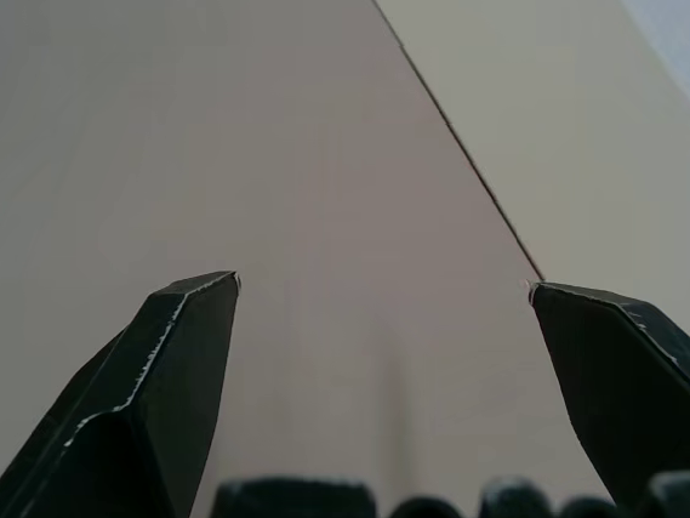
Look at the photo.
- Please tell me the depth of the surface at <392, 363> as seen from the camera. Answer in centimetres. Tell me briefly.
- The estimated depth of the surface at <392, 363> from the camera is 17.6 cm.
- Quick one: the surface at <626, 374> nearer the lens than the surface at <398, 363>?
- yes
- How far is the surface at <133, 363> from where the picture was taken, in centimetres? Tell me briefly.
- The estimated depth of the surface at <133, 363> from the camera is 6.2 cm.
